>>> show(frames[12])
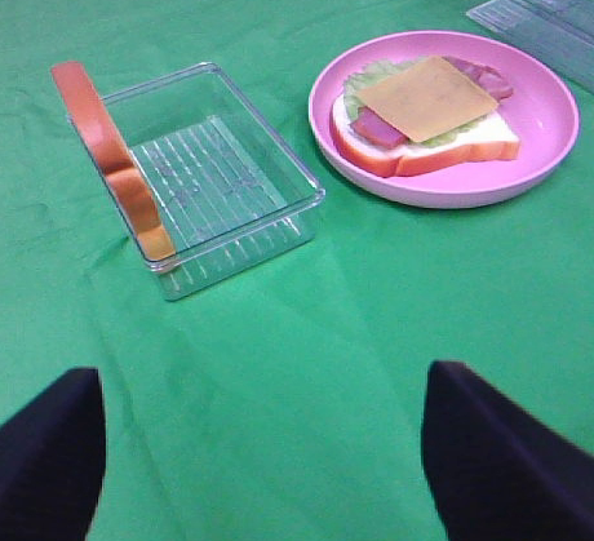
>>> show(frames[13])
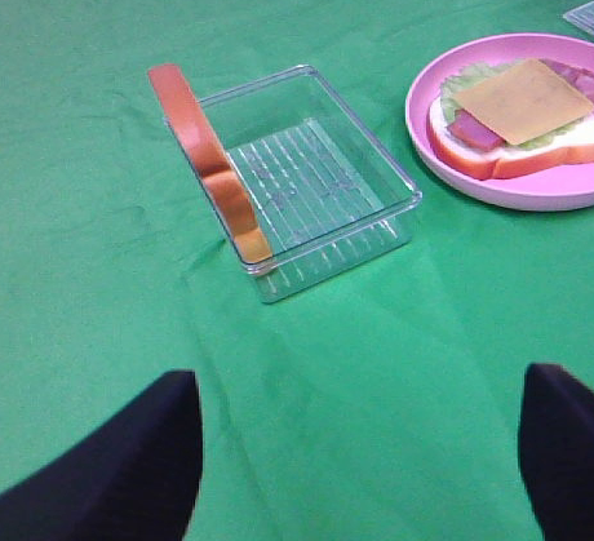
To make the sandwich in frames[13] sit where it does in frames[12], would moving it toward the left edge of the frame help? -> yes
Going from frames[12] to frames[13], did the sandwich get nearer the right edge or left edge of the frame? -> right edge
